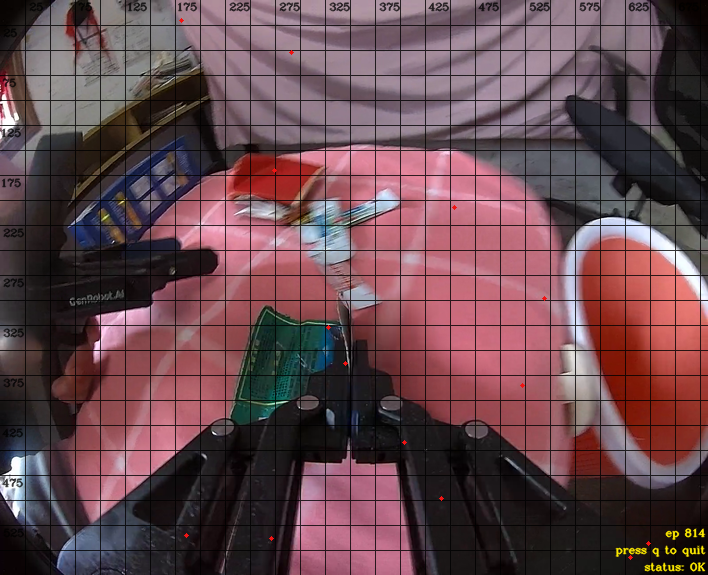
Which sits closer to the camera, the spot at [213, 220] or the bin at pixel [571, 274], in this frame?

bin at pixel [571, 274]

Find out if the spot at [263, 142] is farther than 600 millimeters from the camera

Yes.

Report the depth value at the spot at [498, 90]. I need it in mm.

611

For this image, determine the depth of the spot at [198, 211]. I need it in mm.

255

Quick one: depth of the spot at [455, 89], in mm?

674

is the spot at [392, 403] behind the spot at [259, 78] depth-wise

No.

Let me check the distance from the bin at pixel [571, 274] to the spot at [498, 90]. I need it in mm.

824

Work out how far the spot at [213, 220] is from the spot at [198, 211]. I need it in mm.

40

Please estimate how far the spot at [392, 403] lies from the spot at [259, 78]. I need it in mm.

1159

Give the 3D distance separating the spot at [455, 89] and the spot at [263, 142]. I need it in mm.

802

